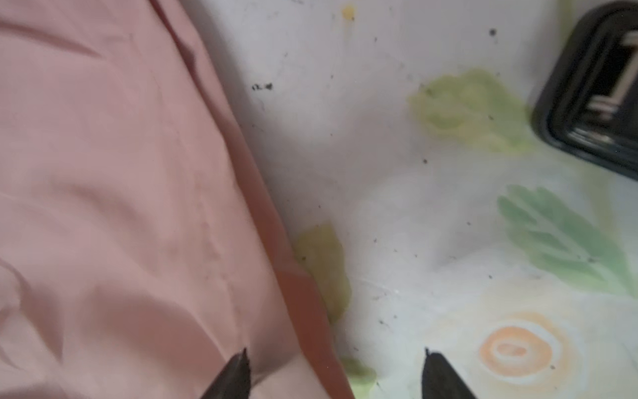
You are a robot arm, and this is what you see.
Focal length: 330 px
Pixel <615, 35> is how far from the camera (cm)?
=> Roughly 7.5cm.
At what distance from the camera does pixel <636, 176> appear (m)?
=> Its depth is about 0.084m.
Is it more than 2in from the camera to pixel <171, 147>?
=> Yep
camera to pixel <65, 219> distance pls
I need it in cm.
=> Around 15.6cm.
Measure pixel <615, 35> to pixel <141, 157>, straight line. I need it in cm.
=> approx 15.5cm
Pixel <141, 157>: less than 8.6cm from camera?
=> Nope
